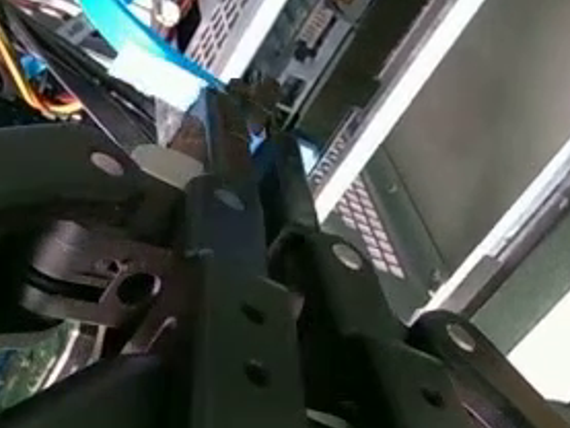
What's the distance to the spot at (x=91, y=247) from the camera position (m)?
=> about 0.110 metres
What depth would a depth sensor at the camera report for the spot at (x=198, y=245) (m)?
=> about 0.105 metres
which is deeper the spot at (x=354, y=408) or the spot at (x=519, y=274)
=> the spot at (x=519, y=274)
